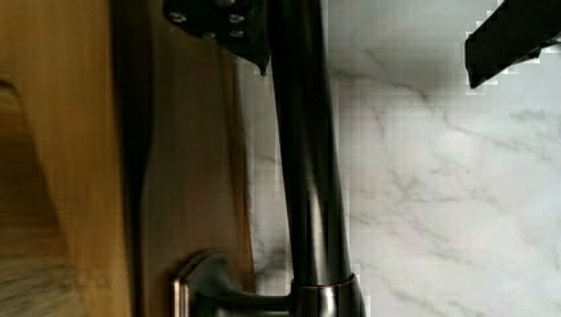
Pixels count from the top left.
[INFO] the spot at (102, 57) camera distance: 0.117 metres.
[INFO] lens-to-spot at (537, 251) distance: 0.211 metres.
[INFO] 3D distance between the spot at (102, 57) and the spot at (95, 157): 0.029 metres.
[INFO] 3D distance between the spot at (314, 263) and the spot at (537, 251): 0.136 metres.
